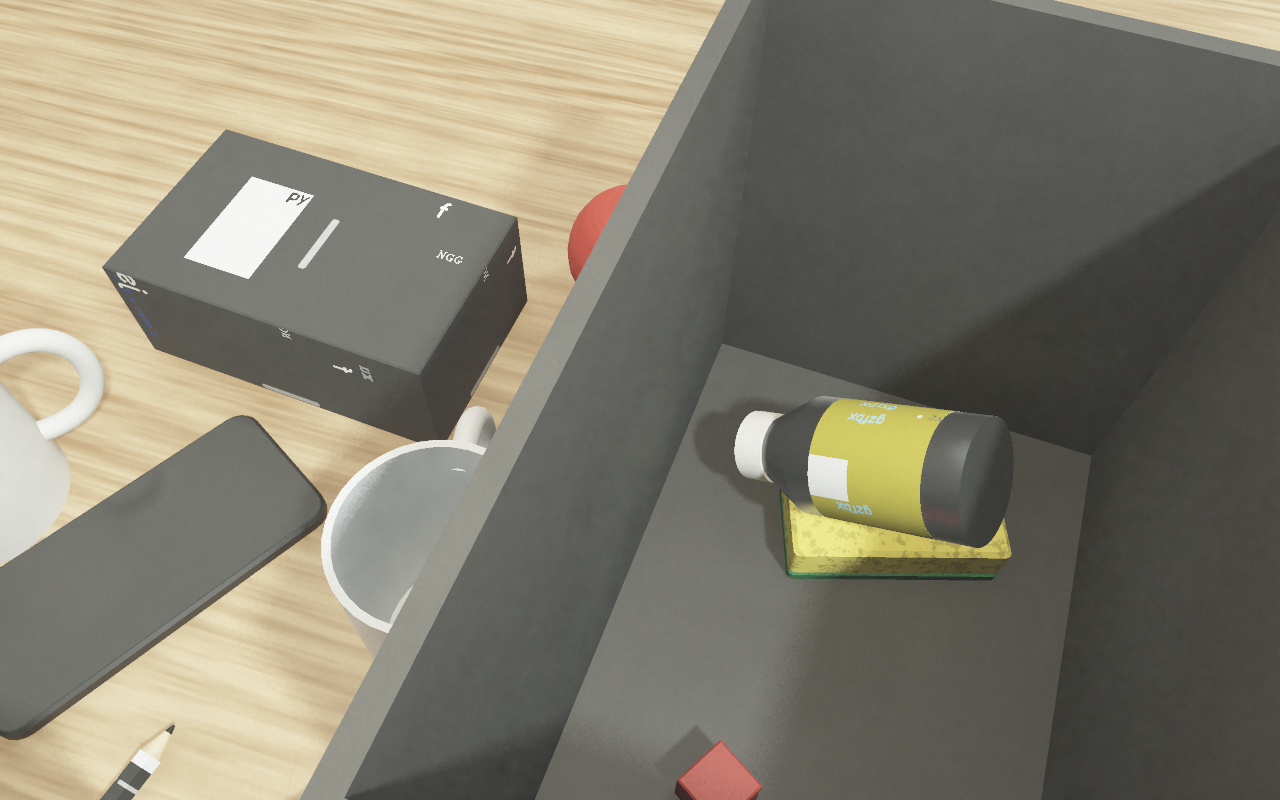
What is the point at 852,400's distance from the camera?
0.410 meters

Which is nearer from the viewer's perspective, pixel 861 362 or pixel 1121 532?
pixel 1121 532

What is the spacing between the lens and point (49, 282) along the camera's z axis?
536mm

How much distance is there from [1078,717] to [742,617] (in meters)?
0.135

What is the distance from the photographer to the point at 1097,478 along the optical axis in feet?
1.511

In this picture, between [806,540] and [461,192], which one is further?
[461,192]

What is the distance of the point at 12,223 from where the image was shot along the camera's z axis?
55.8cm

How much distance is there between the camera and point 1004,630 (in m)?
0.434

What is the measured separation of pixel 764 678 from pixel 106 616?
0.277 m

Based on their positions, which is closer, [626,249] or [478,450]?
[626,249]

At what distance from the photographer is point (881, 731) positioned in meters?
0.410

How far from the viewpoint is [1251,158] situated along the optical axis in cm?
33.4

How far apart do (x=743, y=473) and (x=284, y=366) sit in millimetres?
218

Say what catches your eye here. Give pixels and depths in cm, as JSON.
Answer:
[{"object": "bottle", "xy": [886, 465], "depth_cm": 37.7}, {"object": "box", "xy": [326, 284], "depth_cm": 45.5}]

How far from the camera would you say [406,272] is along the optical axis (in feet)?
1.508

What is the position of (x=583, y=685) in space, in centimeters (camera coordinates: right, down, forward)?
(-2.3, 11.8, 41.9)

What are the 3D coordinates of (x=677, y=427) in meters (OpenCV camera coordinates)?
(0.017, 0.012, 0.456)

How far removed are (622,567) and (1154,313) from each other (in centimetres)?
23.6
